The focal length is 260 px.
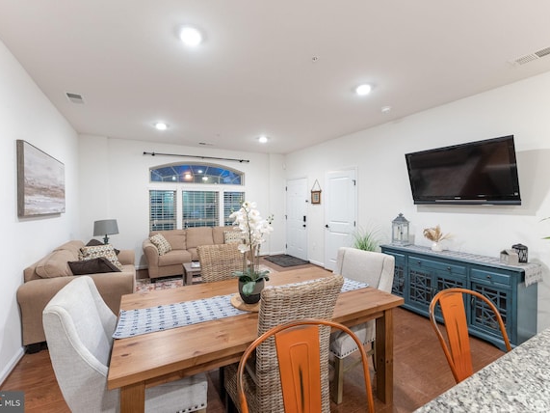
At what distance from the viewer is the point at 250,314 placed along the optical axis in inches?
60.8

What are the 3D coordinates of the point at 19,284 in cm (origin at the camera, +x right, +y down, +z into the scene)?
(-231, 70, 224)

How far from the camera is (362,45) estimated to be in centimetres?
212

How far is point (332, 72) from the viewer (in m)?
2.54

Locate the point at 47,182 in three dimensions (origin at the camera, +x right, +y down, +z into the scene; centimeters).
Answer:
(-259, -27, 283)

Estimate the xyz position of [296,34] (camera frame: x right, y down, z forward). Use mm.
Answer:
(158, -1308, 1959)

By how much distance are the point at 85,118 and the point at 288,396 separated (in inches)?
177

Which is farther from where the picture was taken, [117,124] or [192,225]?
[192,225]

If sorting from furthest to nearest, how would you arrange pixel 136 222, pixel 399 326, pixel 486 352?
pixel 136 222 > pixel 399 326 > pixel 486 352

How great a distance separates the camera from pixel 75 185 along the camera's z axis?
434 centimetres

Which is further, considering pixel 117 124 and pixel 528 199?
pixel 117 124

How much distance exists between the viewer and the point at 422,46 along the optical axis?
7.01 feet

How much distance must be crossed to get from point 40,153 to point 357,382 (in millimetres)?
3767

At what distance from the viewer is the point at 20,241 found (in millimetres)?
2254

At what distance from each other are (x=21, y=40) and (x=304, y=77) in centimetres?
240

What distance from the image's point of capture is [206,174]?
19.6ft

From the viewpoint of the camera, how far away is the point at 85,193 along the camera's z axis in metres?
4.63

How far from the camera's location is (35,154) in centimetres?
251

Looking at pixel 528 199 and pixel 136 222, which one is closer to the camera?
pixel 528 199

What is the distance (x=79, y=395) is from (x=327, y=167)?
16.2 feet

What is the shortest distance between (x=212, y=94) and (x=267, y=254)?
14.6 feet

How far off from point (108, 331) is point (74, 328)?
56 cm

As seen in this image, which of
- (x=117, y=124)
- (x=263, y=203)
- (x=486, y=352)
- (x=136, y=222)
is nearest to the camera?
(x=486, y=352)
